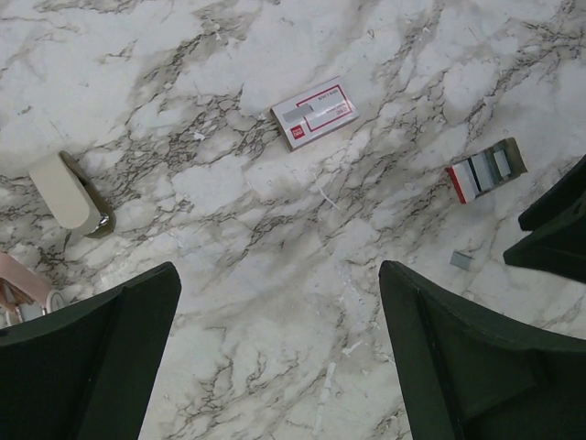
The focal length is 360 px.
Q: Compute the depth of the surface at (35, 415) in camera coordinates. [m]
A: 0.066 metres.
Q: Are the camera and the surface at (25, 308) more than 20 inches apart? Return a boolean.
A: False
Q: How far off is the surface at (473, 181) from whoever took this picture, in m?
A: 0.338 metres.
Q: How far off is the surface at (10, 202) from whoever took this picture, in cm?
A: 26.4 centimetres.
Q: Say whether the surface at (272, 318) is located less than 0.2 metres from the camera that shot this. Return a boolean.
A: False
